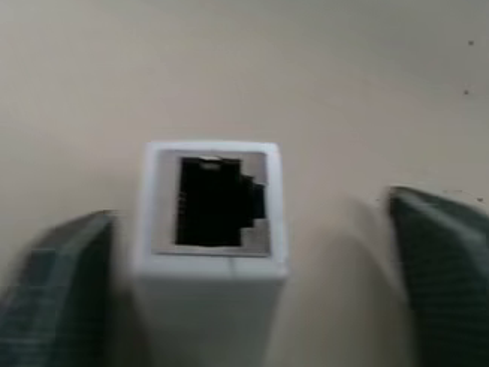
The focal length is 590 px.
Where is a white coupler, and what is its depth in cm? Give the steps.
Location: (213, 252)
Opposite edges: (135, 268), (286, 268)
Span in pixels = 286 - 135 = 151 px
True span ≈ 1.8 cm
Depth = focal length * true span / span in pixels = 590 * 1.8 / 151 = 7.0 cm
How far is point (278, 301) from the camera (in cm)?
7.4
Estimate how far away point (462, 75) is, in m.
0.136
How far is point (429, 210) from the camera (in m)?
0.096
